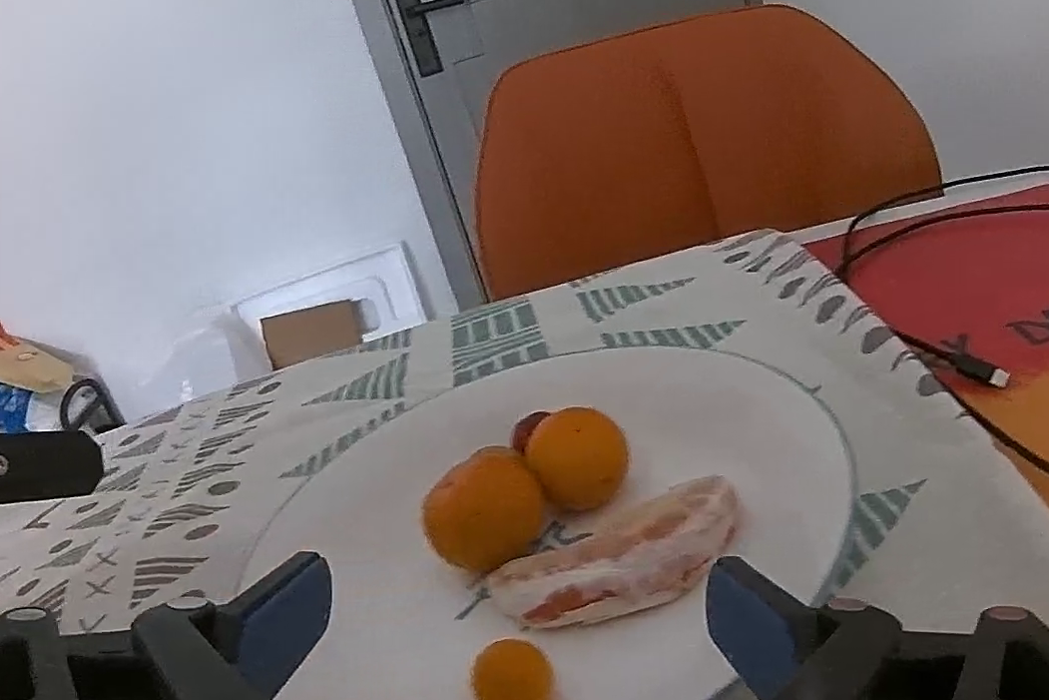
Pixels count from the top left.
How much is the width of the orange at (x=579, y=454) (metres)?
0.034 metres

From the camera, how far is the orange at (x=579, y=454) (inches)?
10.4 inches

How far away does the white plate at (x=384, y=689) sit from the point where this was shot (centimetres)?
21.8 centimetres

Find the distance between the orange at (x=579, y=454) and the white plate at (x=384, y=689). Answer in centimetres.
10.6 centimetres

